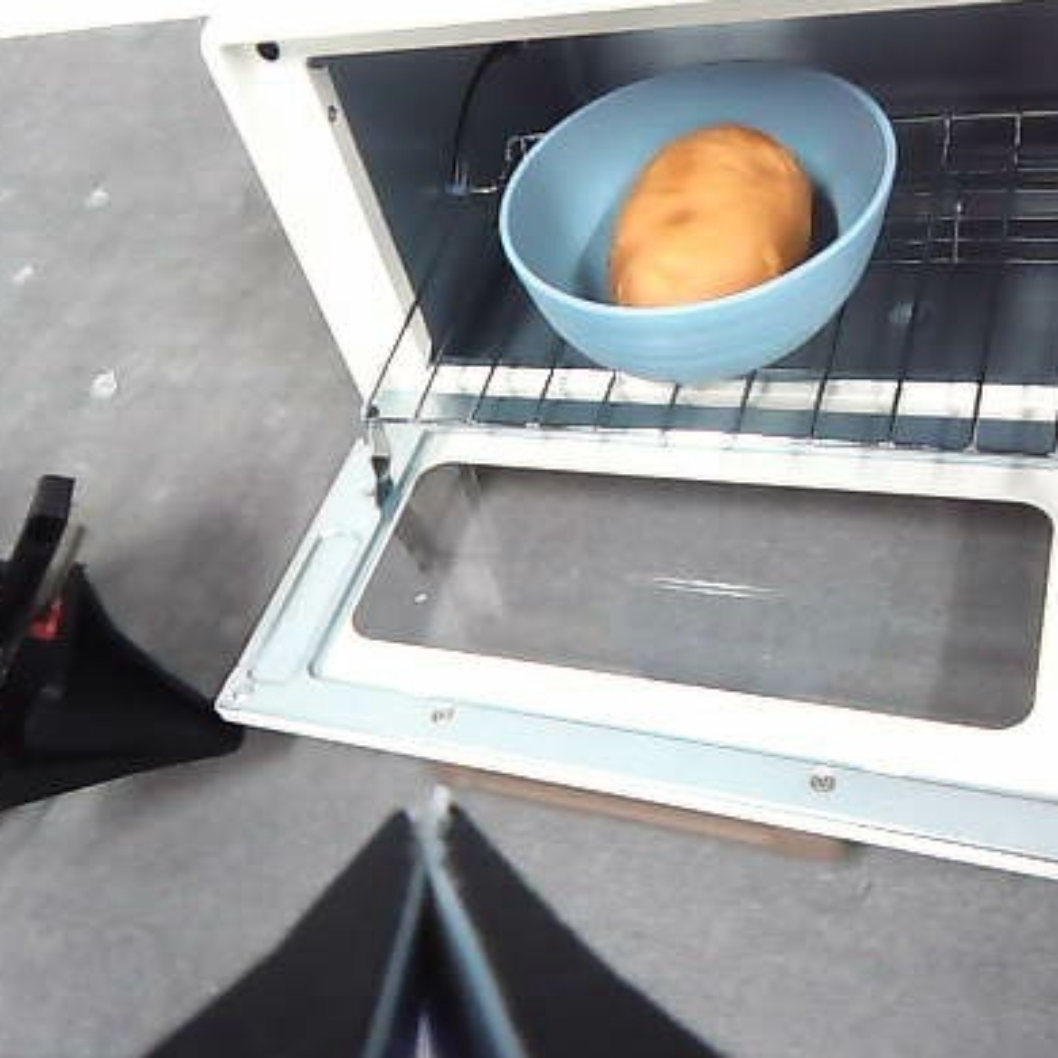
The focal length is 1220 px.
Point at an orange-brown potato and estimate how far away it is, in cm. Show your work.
Pixel: (712, 215)
Opposite edges: (615, 233), (812, 193)
Size in pixels = sqrt((812 - 615)^2 + (233 - 193)^2) = 201 px
True size: about 6.1 cm
Depth = focal length * true size / size in pixels = 1220 * 6.1 / 201 = 37.0 cm
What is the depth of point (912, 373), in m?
0.42
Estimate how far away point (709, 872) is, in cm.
39.0
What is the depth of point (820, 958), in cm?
36.5
